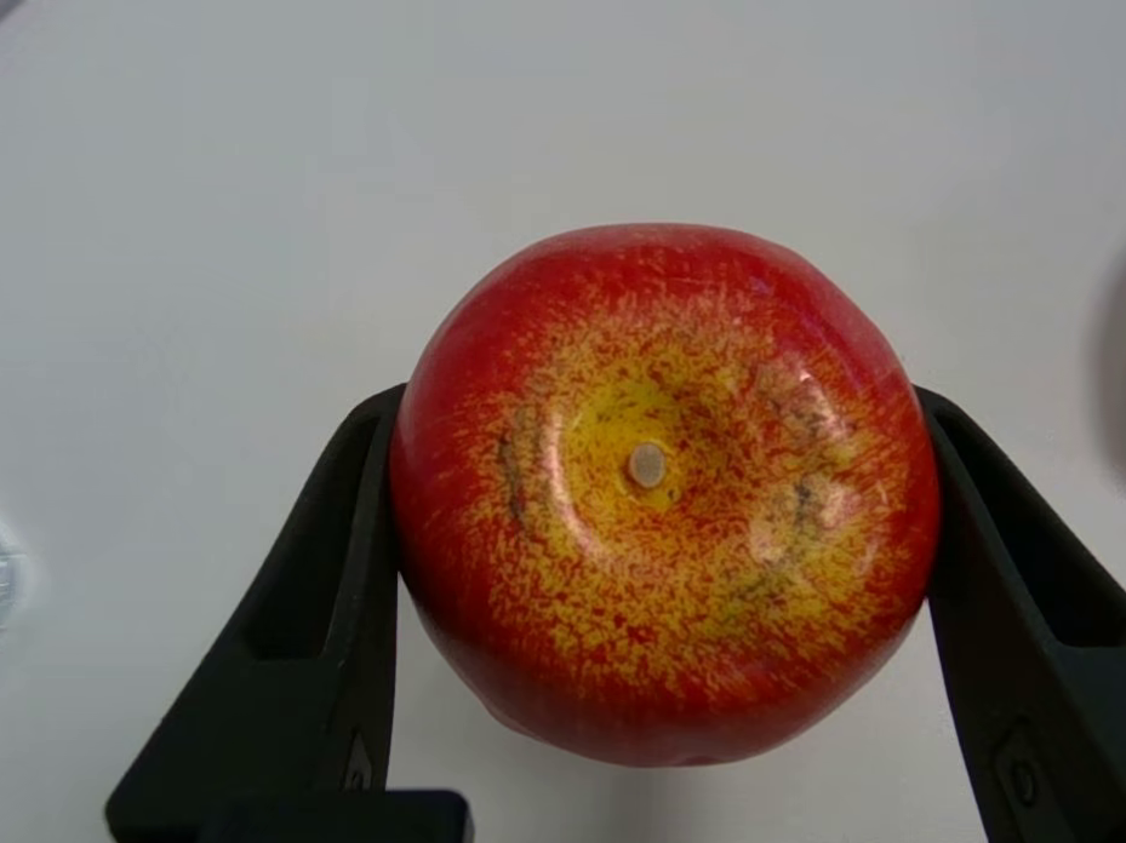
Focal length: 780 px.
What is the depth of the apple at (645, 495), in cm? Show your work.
Physical size ~ 6.3 cm
Edges: (394, 516), (934, 471)
Size in the image = sqrt((934 - 394)**2 + (516 - 471)**2) = 542 px
Distance = focal length * physical size / size in the image = 780 * 6.3 / 542 = 9.1 cm
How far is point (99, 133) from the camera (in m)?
0.24
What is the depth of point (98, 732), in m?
0.17
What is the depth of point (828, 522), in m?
0.08
